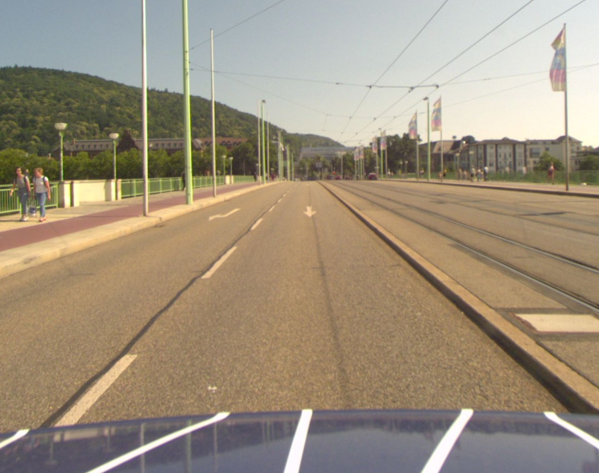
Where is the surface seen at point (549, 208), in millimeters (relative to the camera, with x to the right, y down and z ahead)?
(9530, -1081, 17917)

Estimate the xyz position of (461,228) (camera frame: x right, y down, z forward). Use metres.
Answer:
(4.25, -0.24, 12.38)

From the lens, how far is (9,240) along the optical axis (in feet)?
37.7

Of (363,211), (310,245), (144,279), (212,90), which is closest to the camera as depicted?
(144,279)

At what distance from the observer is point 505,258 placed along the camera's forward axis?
27.2 feet

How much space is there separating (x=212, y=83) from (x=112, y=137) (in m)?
6.57

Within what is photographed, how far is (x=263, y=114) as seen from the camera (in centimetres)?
5898

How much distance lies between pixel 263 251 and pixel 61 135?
44.3 ft

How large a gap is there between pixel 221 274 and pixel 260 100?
47968 millimetres

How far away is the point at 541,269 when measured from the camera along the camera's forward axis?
7323mm

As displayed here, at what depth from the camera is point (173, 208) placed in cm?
2034

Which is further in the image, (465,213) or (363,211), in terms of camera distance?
(363,211)

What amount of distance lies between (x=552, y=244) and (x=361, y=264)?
13.4 ft

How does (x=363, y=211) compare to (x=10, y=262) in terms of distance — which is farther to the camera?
(x=363, y=211)

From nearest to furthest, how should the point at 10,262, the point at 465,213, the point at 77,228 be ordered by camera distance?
the point at 10,262
the point at 77,228
the point at 465,213

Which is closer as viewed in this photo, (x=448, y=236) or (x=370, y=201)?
(x=448, y=236)

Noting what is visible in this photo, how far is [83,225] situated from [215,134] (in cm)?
1424

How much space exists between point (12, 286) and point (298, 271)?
14.9 ft

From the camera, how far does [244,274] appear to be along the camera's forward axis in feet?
26.2

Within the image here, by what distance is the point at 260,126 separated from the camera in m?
53.4

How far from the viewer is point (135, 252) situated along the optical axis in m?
10.8

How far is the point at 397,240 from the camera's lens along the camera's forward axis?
1051 centimetres

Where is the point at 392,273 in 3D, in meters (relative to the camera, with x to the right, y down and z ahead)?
(1.48, 0.56, 7.63)
